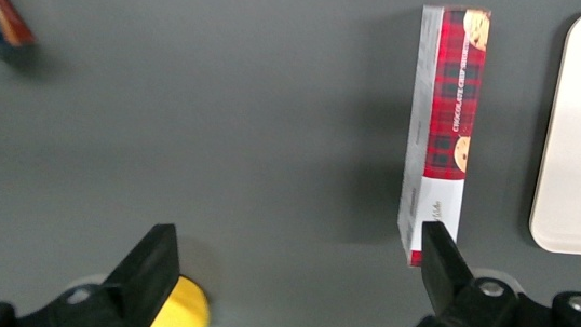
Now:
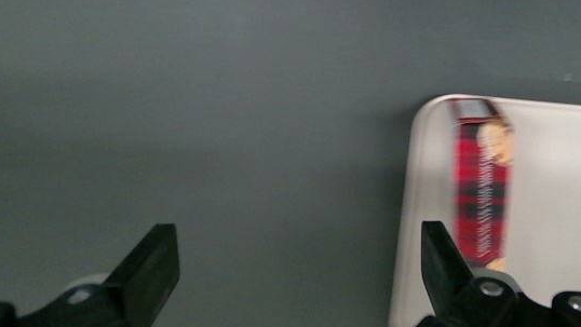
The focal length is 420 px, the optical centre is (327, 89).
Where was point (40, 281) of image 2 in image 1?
[223, 197]
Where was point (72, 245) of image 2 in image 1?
[256, 163]
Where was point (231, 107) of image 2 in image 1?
[415, 28]
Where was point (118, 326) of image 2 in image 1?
on the gripper
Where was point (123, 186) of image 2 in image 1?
[308, 105]
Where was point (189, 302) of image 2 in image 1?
[364, 211]
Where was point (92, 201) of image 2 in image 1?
[277, 120]
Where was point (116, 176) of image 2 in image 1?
[301, 96]
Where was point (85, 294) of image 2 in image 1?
on the gripper
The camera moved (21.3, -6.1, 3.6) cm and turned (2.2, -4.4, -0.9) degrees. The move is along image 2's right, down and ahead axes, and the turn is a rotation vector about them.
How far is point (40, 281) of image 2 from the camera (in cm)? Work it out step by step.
Same point in image 1: (223, 197)
Lens distortion: small
With the camera's turn undone = (223, 197) rotated by (-2.2, 4.4, 0.9) degrees = (254, 211)
Shift in x = 254 − 40 = 214 px
Pixels from centre = 254 − 327 = -73 px
Depth = (focal length × move right − pixels from centre × move ahead) ÷ shift = (420 × 21.3 − (-73) × 3.6) ÷ 214 = (8946 − (-262.8)) ÷ 214 = 9208.8 ÷ 214 = 43.0 cm
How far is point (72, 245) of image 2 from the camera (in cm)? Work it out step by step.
Same point in image 1: (256, 163)
Lens distortion: small
With the camera's turn undone = (256, 163) rotated by (-2.2, 4.4, 0.9) degrees = (287, 178)
Shift in x = 287 − 72 = 215 px
Pixels from centre = 287 − 327 = -40 px
Depth = (focal length × move right − pixels from centre × move ahead) ÷ shift = (420 × 21.3 − (-40) × 3.6) ÷ 215 = (8946 − (-144)) ÷ 215 = 9090 ÷ 215 = 42.3 cm
